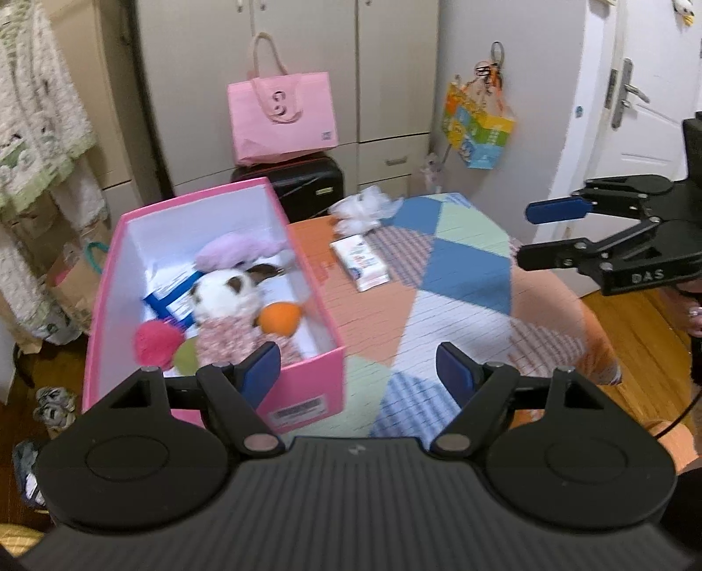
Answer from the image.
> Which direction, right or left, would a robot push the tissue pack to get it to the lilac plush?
Left.
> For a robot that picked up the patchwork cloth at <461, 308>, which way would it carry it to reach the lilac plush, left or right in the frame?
Left.
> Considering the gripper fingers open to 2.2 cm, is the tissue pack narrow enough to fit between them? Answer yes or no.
No.
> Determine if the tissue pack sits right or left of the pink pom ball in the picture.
Right.
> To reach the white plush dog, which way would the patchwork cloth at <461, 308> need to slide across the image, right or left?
Left.
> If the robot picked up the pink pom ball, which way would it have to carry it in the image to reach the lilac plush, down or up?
Up.
